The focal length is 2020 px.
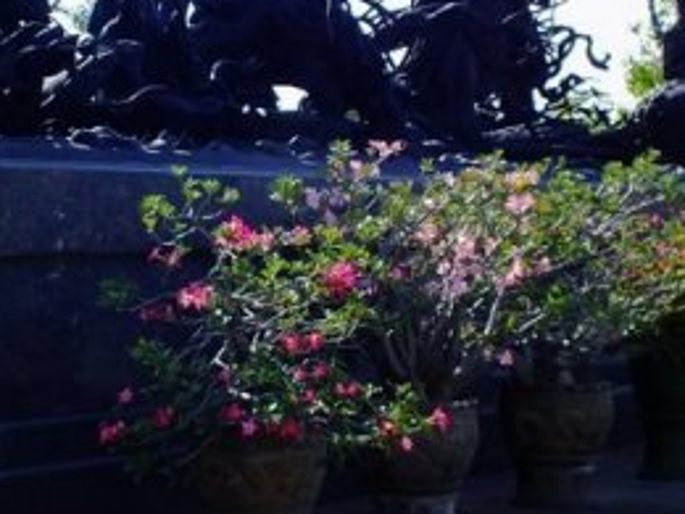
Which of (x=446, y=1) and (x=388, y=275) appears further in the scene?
(x=446, y=1)

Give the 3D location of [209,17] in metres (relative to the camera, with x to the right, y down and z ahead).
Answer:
(-0.83, -1.49, 12.50)

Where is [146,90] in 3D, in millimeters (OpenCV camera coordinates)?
(-1047, -887, 10717)

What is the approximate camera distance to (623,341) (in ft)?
33.5

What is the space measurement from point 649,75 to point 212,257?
109 ft

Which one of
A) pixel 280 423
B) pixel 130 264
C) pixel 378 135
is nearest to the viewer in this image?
pixel 280 423

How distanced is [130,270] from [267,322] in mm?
1196

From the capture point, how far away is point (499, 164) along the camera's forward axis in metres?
8.85

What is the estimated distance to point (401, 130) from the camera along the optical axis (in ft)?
42.6

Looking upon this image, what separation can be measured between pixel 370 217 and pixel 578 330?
1.39 meters

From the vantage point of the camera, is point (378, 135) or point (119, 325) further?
point (378, 135)

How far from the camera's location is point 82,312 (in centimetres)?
811

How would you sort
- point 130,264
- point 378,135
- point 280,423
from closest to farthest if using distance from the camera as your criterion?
1. point 280,423
2. point 130,264
3. point 378,135

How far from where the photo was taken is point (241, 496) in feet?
23.6

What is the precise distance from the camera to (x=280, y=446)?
7.20 meters

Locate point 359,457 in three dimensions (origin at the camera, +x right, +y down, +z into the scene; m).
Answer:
(0.07, 0.79, 8.01)

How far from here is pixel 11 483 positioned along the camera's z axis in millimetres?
7570

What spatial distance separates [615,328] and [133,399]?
225 centimetres

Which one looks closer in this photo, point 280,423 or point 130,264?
point 280,423

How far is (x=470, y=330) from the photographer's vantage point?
8.16 meters

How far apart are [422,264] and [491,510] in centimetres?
159

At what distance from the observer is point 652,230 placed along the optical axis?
10.2 m

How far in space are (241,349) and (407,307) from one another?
866 millimetres
